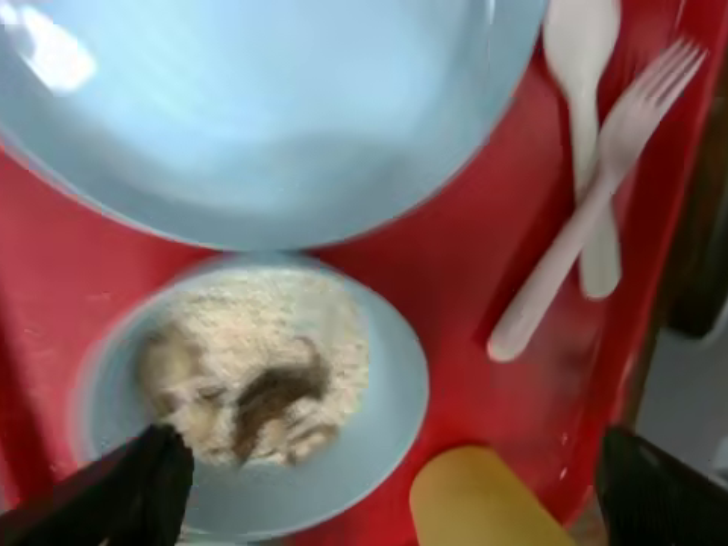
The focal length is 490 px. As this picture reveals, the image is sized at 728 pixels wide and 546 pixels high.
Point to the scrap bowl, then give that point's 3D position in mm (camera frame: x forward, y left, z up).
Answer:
(249, 396), at (209, 48, -52)

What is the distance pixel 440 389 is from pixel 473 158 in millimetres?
121

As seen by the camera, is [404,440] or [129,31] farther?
[404,440]

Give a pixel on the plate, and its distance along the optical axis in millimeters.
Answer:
(243, 105), 179 millimeters

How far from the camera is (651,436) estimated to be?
297mm

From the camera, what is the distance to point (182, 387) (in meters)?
0.203

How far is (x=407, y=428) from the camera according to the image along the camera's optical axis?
0.216 meters

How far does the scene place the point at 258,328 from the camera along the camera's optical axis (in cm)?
20.5

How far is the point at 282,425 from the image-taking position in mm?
212

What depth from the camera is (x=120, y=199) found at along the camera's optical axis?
0.559 feet

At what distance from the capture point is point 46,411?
0.211m

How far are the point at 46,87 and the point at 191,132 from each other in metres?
0.044

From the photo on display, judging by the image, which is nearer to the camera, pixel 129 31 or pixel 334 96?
pixel 129 31

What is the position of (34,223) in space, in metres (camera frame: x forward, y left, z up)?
(0.180, 0.117, 0.017)

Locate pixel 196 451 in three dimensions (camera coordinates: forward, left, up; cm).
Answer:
(20.9, 7.0, -7.4)

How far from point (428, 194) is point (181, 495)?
0.148m

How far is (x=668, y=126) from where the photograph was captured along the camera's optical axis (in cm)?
21.6

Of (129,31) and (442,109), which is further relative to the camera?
(442,109)

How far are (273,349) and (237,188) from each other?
0.068 metres
